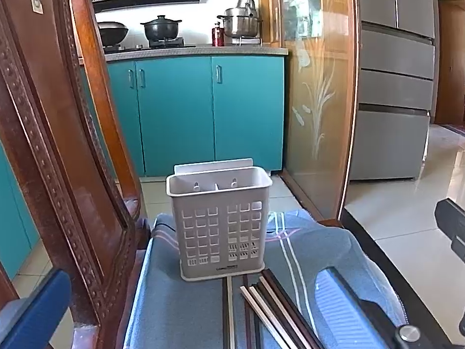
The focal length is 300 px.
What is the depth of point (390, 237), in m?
1.206
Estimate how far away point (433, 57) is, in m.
1.356
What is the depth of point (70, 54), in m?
0.330
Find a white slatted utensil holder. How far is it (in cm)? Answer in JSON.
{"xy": [219, 200], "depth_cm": 40.9}
